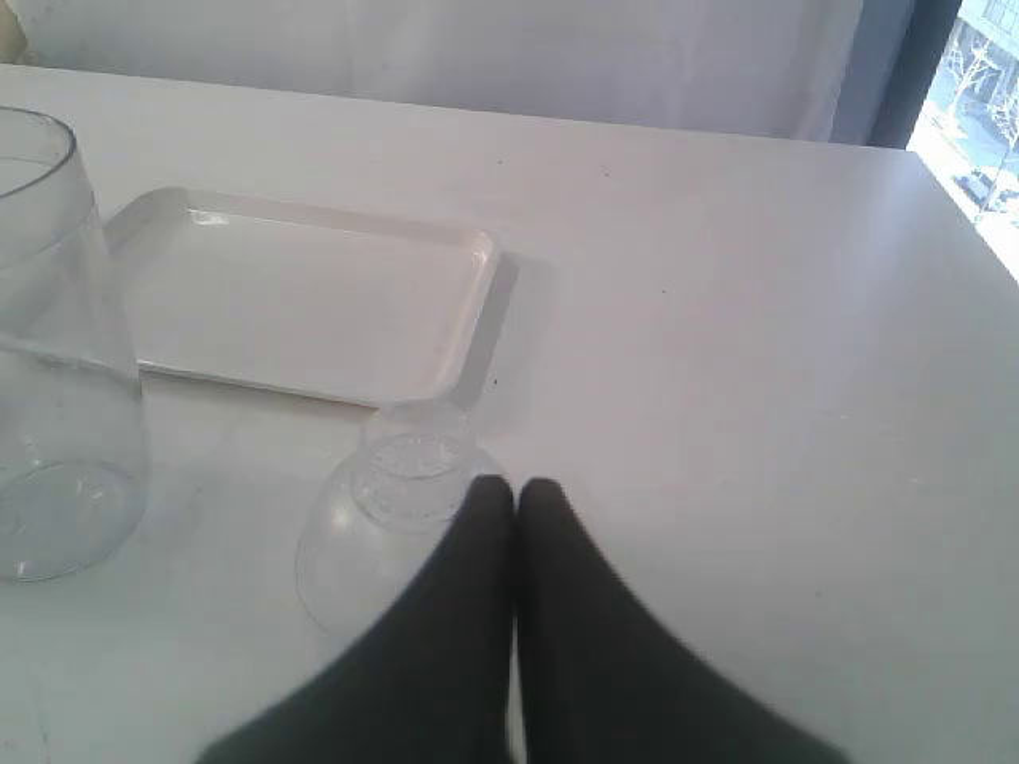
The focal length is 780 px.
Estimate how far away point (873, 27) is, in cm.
70.9
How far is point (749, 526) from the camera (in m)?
0.341
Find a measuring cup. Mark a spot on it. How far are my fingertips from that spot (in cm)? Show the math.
Where the fingertips would meet: at (517, 570), depth ~ 12.0 cm
Measuring cup: at (48, 366), depth ~ 26.2 cm
Ahead = object depth - fingertip depth = 26.2 - 12.0 = 14.2 cm
Right of the fingertips ~ -15.3 cm
Down from the fingertips ~ -2.8 cm
Total distance = sqrt(ahead**2 + right**2 + down**2) = sqrt(14.2**2 + (-15.3)**2 + (-2.8)**2) = 21.1 cm
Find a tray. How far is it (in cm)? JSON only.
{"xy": [304, 293], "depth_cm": 46.3}
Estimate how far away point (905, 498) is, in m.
0.359
